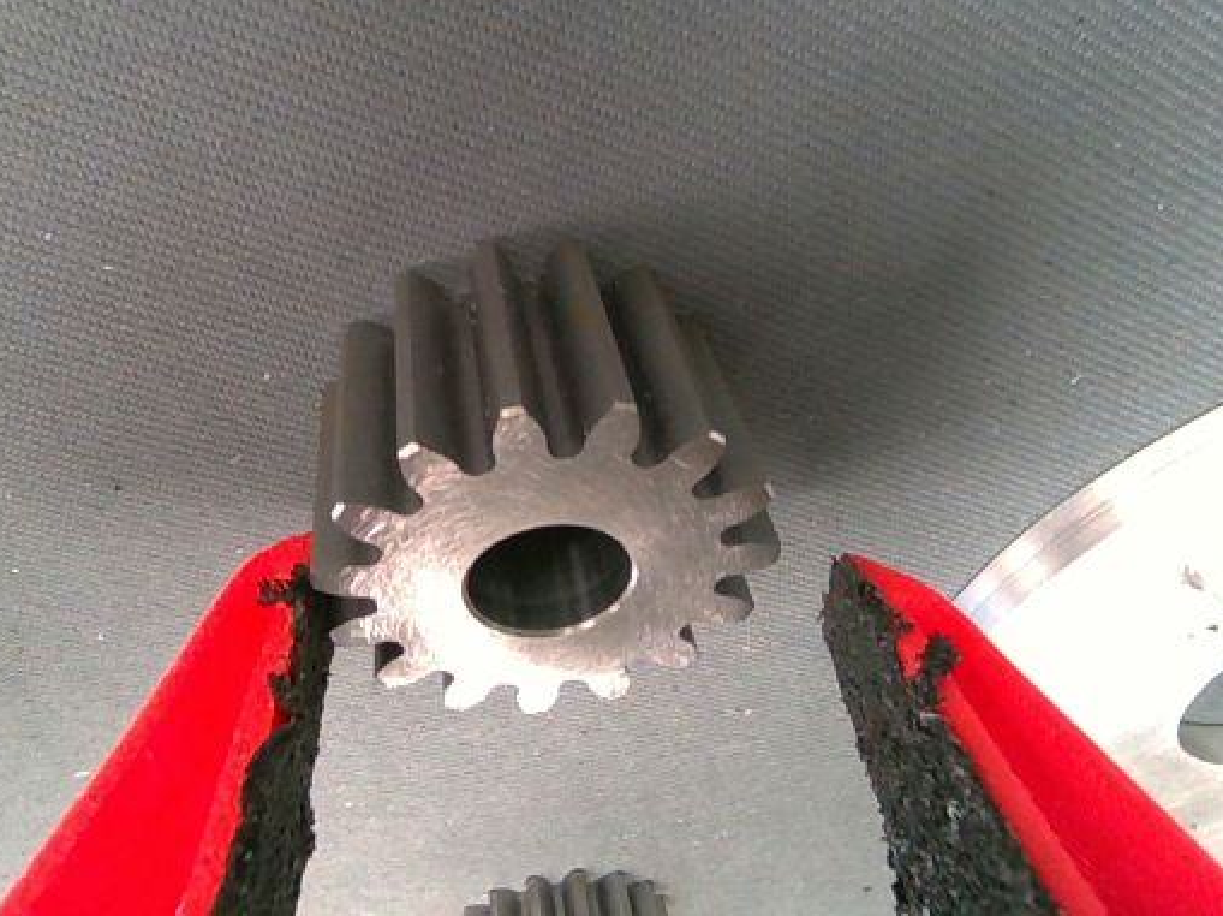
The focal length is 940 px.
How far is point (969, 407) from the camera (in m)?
0.109
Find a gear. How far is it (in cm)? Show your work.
Location: (544, 496)
Edge pixels: (313, 558), (732, 401)
Span in the image = √((732 − 313)² + (558 − 401)²) = 447 px
Real span ≈ 4.0 cm
Distance from the camera = focal length × real span ÷ span in the image = 940 × 4.0 ÷ 447 = 8.4 cm
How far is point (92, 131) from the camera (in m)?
0.078
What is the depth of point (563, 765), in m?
0.150
